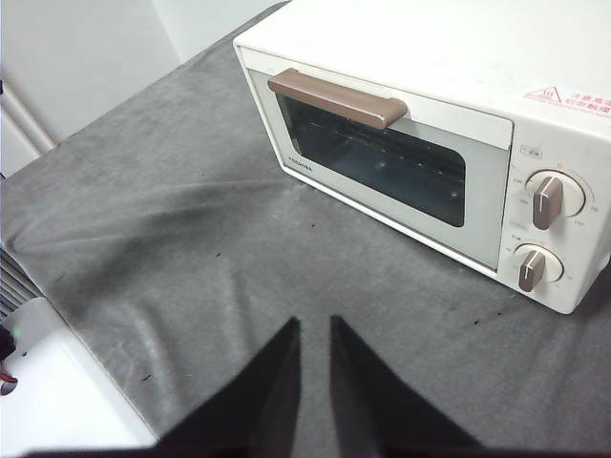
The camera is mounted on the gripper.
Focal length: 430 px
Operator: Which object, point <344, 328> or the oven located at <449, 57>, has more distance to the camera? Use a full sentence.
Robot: Of point <344, 328> and the oven located at <449, 57>, the camera is farther from the oven located at <449, 57>.
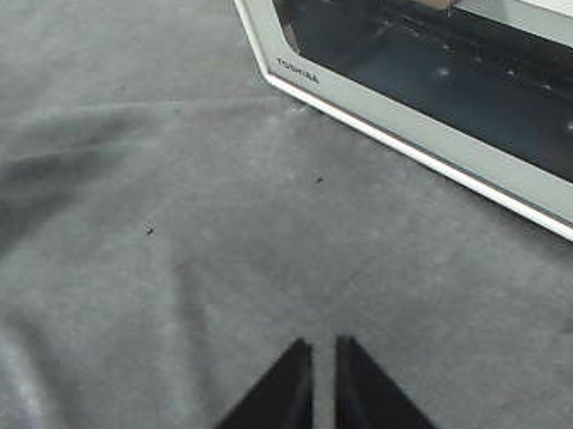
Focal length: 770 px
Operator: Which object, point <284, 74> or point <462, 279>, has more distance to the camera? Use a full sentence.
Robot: Of point <284, 74> and point <462, 279>, the camera is farther from point <284, 74>.
